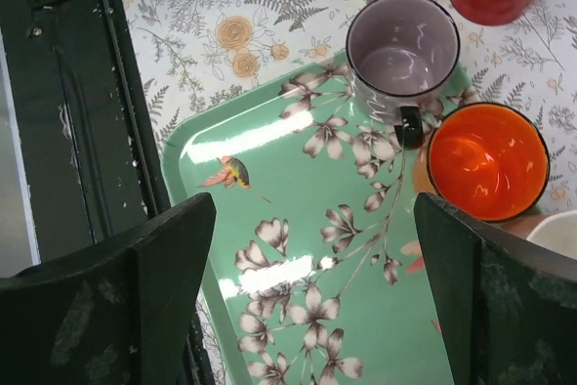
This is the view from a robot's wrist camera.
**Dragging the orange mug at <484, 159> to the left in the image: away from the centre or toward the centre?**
toward the centre

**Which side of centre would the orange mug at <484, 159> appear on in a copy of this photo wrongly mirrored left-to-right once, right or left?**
left

